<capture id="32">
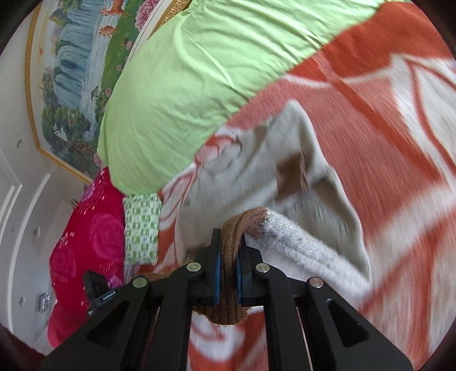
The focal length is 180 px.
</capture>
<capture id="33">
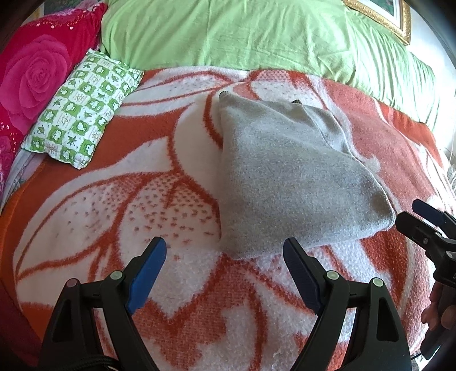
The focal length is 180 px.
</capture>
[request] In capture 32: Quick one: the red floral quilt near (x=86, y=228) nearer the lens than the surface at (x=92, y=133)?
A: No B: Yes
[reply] B
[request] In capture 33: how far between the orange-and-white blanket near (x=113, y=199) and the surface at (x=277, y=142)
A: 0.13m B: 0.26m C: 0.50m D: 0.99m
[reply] B
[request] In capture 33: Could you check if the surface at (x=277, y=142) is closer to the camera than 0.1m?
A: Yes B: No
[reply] B
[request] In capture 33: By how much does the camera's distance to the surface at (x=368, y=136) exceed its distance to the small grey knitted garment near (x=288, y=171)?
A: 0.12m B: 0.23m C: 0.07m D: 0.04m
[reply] A
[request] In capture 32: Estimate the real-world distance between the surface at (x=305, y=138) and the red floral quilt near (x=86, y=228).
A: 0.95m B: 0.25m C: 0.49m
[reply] A
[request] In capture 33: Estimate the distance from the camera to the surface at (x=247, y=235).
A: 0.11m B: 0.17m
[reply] B
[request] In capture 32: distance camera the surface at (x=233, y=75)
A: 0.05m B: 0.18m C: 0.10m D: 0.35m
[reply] D
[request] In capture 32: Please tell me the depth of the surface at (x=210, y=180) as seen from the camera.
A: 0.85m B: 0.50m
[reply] B
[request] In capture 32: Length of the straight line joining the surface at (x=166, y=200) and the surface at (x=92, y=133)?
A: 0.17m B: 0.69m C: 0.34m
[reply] B
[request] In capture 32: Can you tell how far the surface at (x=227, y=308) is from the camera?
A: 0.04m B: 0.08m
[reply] B
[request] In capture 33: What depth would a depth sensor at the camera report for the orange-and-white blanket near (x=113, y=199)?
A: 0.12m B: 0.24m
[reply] B
